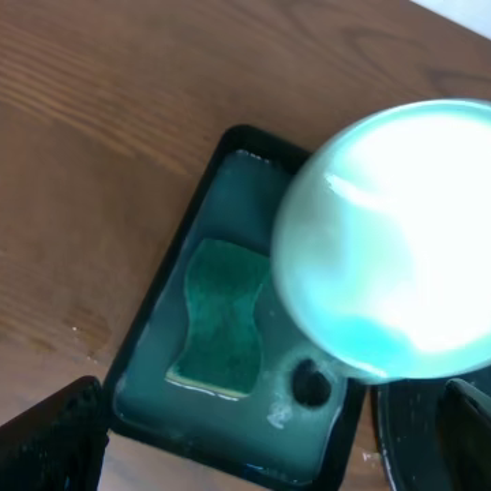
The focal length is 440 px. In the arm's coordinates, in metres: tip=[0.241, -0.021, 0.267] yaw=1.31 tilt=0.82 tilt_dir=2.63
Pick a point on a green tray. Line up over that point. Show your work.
Green tray: pixel (229, 139)
Where the gripper would land: (177, 399)
Offset right in the picture: about 0.030 m
Offset up in the picture: about 0.226 m
Picture right, in the arm's axes = (cos(yaw), sin(yaw)) = (cos(1.31), sin(1.31)) = (0.258, 0.966)
Picture up, in the arm's axes = (-sin(yaw), cos(yaw)) = (-0.966, 0.258)
Move = offset right * picture right + offset up * picture up = 0.030 * (0.258, 0.966) + 0.226 * (-0.966, 0.258) = (-0.211, 0.087) m
Target = tip + move = (0.241, -0.021) + (-0.211, 0.087) = (0.030, 0.066) m
Distance to move = sqrt((-0.211)^2 + 0.087^2) = 0.228 m
Already lined up (within 0.02 m)? 0.228 >= 0.02, so no
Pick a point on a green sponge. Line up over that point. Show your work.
Green sponge: pixel (221, 314)
Where the gripper would land: (177, 399)
Offset right in the picture: about 0.030 m
Offset up in the picture: about 0.066 m
Picture right, in the arm's axes = (cos(yaw), sin(yaw)) = (cos(1.31), sin(1.31)) = (0.258, 0.966)
Picture up, in the arm's axes = (-sin(yaw), cos(yaw)) = (-0.966, 0.258)
Move = offset right * picture right + offset up * picture up = 0.030 * (0.258, 0.966) + 0.066 * (-0.966, 0.258) = (-0.056, 0.046) m
Target = tip + move = (0.241, -0.021) + (-0.056, 0.046) = (0.185, 0.025) m
Distance to move = sqrt((-0.056)^2 + 0.046^2) = 0.072 m
Already lined up (within 0.02 m)? 0.072 >= 0.02, so no
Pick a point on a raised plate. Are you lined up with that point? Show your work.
Raised plate: pixel (431, 253)
Where the gripper would land: (177, 399)
Offset right in the picture: about 0.135 m
Offset up in the picture: about 0.086 m
Picture right, in the arm's axes = (cos(yaw), sin(yaw)) = (cos(1.31), sin(1.31)) = (0.258, 0.966)
Picture up, in the arm's axes = (-sin(yaw), cos(yaw)) = (-0.966, 0.258)
Move = offset right * picture right + offset up * picture up = 0.135 * (0.258, 0.966) + 0.086 * (-0.966, 0.258) = (-0.048, 0.153) m
Target = tip + move = (0.241, -0.021) + (-0.048, 0.153) = (0.193, 0.132) m
Distance to move = sqrt((-0.048)^2 + 0.153^2) = 0.160 m
Lined up (within 0.02 m)? 0.160 >= 0.02, so no
